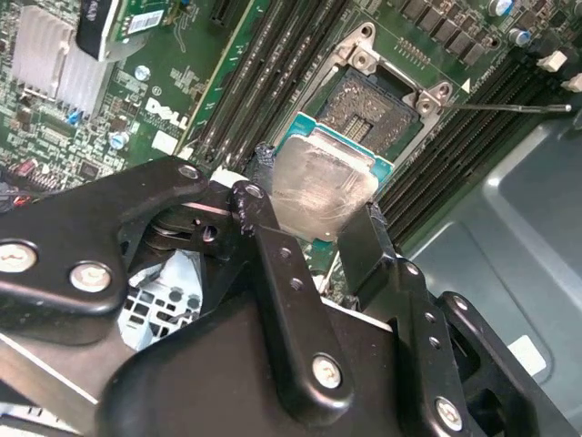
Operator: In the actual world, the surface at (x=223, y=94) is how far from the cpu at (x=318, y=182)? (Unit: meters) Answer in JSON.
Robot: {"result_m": 0.093}
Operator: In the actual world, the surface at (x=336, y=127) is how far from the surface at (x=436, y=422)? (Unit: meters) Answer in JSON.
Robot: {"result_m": 0.175}
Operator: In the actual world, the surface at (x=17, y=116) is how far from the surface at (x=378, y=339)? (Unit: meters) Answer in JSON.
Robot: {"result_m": 0.238}
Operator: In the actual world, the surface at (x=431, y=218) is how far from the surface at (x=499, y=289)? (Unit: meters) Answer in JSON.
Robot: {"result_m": 0.072}
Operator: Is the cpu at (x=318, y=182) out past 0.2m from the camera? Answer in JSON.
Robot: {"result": false}
